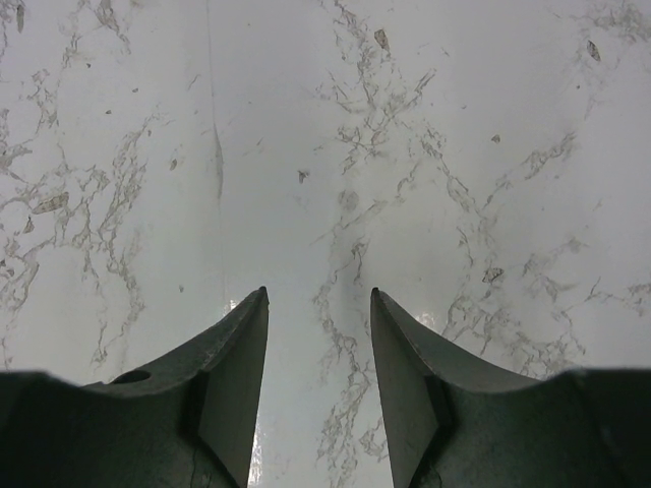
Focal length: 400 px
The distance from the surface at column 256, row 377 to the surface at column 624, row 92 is 10.5 inches.
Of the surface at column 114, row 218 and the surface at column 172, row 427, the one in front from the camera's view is the surface at column 172, row 427.
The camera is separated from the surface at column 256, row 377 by 4.8 inches.
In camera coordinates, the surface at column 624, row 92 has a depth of 9.3 inches.
